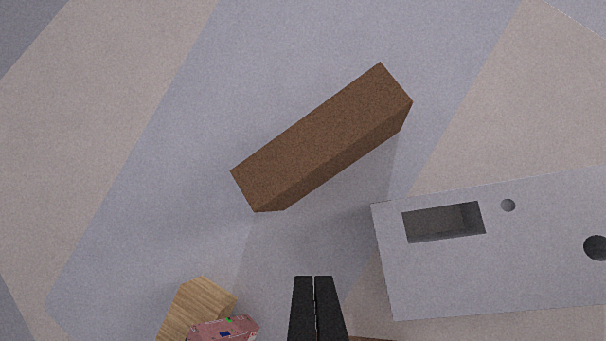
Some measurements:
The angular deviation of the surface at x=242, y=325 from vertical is 0 deg.
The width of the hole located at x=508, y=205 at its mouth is 1.1 cm.
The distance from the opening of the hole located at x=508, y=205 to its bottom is 0.6 cm.
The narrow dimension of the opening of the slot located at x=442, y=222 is 2.7 cm.
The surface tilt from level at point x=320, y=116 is 0 deg.
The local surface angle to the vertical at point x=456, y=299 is 90 deg.
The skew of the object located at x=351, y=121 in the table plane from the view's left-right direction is 33 deg.
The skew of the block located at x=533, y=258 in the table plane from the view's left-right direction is 10 deg.
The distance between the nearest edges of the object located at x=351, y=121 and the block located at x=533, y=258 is 4.5 cm.
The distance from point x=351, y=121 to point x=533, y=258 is 17.7 cm.
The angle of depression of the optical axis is 75 deg.
